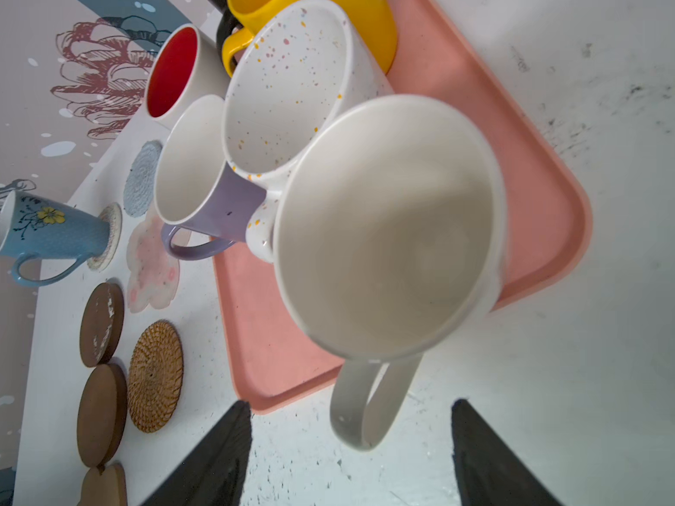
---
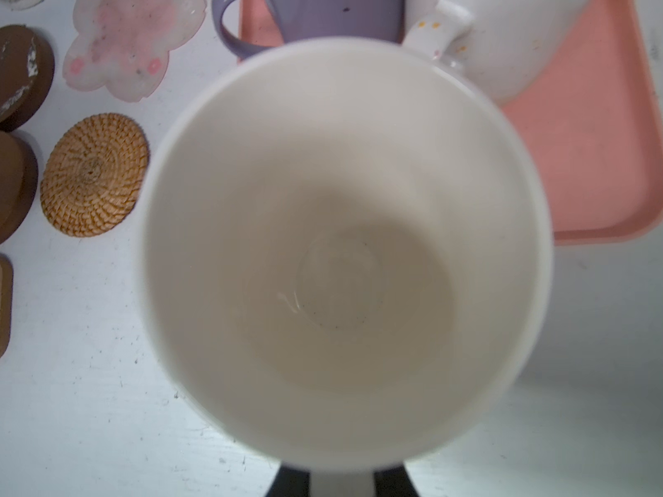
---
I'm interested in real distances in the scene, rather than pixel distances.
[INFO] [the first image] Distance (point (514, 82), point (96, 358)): 0.545 meters.
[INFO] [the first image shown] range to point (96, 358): 0.411 meters.
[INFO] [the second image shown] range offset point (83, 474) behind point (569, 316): 0.054 meters.
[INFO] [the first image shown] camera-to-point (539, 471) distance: 0.138 meters.
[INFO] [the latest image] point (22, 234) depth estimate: 0.264 meters.
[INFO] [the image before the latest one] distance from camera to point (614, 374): 0.128 meters.
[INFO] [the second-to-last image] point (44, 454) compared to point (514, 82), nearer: Point (514, 82).
